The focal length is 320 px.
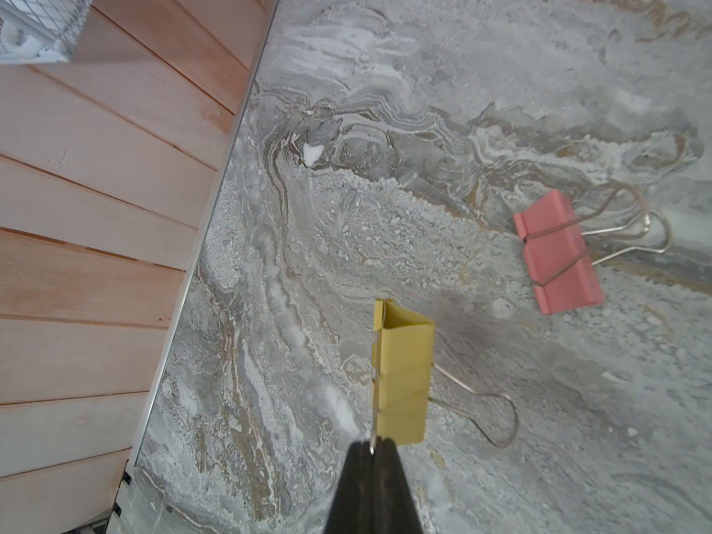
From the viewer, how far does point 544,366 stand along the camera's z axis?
5.92 inches

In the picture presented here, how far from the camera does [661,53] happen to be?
0.15m

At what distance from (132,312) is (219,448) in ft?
0.55

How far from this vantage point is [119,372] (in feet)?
1.09

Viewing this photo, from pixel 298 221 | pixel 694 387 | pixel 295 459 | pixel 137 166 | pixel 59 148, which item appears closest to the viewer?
pixel 694 387

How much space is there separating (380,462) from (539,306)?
11.7 centimetres

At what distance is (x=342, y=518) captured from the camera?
64mm

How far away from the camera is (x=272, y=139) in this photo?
283 millimetres

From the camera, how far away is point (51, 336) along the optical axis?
0.944 ft

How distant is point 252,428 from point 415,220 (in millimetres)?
179

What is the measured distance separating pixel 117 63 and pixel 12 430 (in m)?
0.30

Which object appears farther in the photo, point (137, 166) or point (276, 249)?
point (137, 166)

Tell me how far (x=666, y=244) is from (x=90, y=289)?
0.41m

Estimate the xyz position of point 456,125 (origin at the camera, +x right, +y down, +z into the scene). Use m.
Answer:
(0.062, -0.082, 0.197)

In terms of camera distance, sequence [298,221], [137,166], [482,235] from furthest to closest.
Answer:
[137,166]
[298,221]
[482,235]

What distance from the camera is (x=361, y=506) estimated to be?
6.7cm

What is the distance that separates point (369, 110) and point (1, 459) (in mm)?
398

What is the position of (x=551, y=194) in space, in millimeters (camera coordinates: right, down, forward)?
(91, -31, 146)

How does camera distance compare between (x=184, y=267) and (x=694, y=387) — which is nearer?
(x=694, y=387)

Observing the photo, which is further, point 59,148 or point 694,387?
point 59,148

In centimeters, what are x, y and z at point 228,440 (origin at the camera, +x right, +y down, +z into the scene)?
(-9.4, 12.1, 24.4)

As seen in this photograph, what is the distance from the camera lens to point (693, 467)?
0.391ft

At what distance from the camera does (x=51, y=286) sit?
28.2 centimetres
